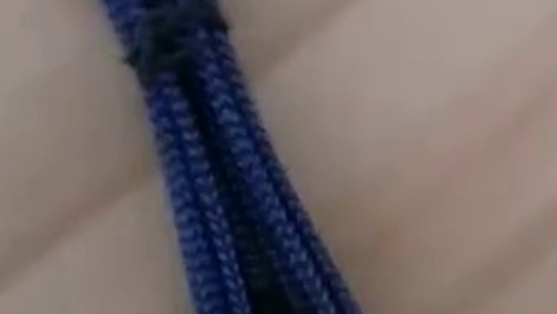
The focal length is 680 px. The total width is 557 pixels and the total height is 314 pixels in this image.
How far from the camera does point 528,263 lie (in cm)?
12.1

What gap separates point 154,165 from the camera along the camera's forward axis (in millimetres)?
116

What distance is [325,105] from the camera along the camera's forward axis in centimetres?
11.9

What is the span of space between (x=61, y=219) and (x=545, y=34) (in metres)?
0.091

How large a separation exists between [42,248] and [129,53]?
3.6 centimetres

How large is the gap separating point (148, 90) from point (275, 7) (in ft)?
0.088

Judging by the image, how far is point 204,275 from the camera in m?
0.107

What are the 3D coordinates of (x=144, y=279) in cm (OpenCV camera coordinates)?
(-2.3, 2.1, 11.5)

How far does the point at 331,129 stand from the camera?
4.68 inches

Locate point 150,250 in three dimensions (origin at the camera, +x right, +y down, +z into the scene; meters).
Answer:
(-0.022, 0.016, 0.116)

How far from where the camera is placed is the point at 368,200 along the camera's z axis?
0.119 m

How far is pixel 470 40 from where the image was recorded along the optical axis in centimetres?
12.1

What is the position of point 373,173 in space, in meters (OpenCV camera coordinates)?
(0.017, 0.003, 0.119)

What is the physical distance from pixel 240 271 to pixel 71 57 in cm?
4.5

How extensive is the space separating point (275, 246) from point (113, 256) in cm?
2.9

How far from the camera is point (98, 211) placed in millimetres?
115

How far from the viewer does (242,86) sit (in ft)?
0.357
